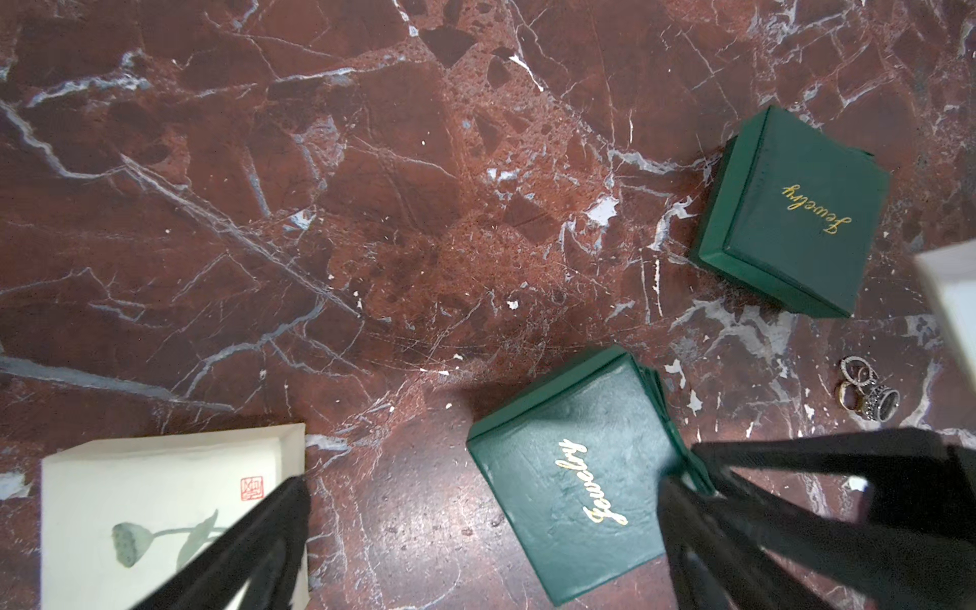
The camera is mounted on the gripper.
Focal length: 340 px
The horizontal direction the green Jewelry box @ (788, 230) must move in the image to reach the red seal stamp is left.
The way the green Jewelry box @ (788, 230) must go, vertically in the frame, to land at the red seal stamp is down.
